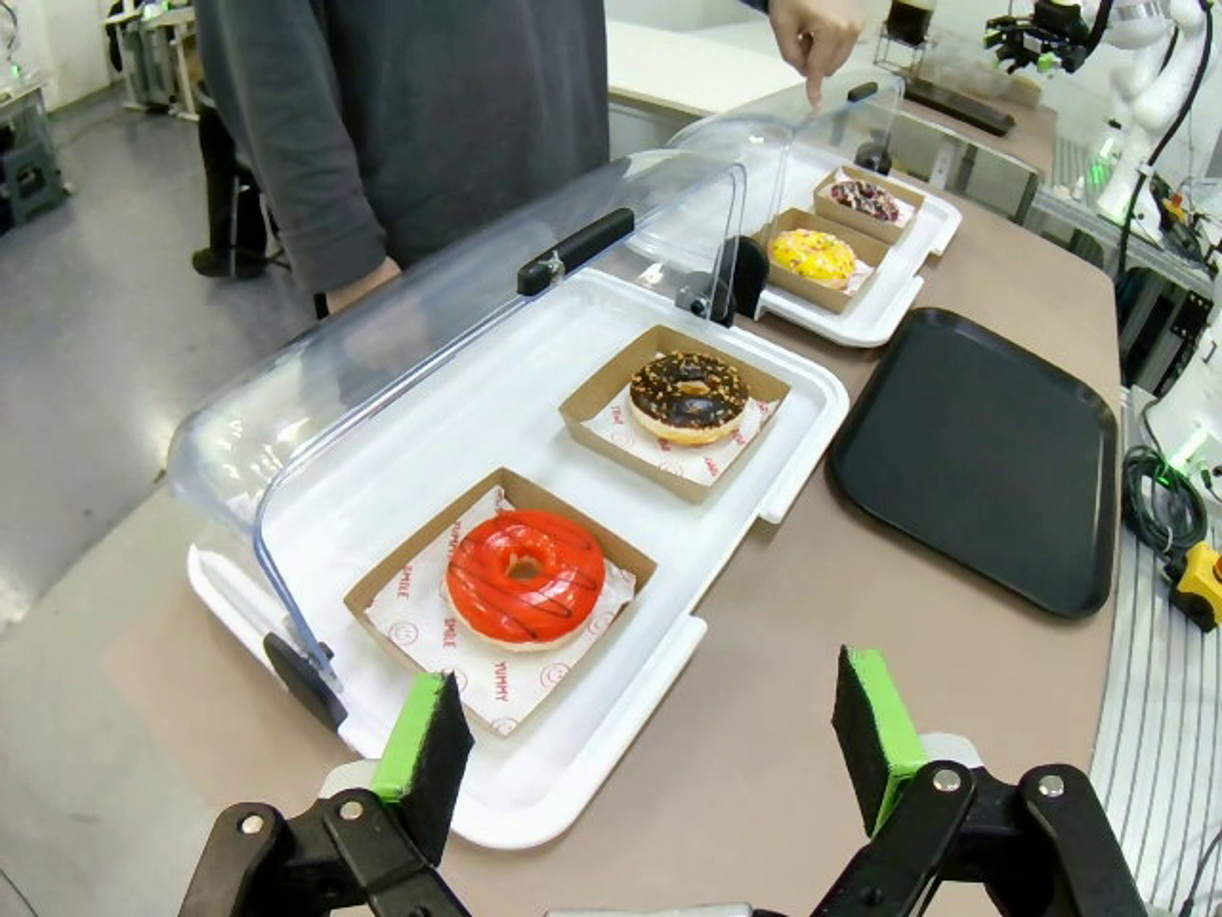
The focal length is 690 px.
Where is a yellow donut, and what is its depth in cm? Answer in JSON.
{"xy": [816, 256], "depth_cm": 69.2}
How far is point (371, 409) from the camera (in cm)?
28.3
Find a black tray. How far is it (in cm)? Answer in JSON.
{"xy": [974, 447], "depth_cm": 56.4}
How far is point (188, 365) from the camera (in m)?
1.798
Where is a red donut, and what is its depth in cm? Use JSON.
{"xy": [524, 577], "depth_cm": 41.2}
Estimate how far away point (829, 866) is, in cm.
32.9
